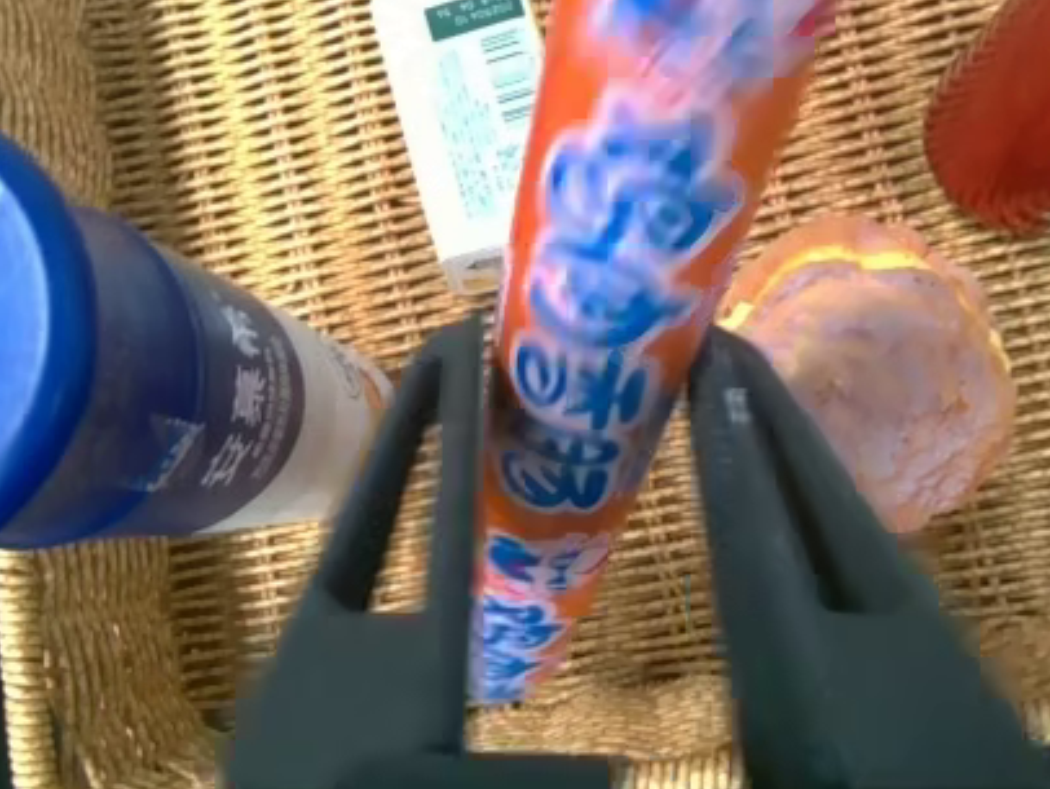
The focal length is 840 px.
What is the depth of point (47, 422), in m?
0.080
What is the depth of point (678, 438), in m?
0.248
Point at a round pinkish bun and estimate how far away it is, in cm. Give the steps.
Location: (862, 311)
Endpoints: (791, 231), (988, 474)
Span in the image = sqrt((988 - 791)^2 + (474 - 231)^2) = 313 px
Physical span: about 7.4 cm
Depth = focal length * physical span / span in the image = 840 * 7.4 / 313 = 19.9 cm
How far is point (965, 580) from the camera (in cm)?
23.1
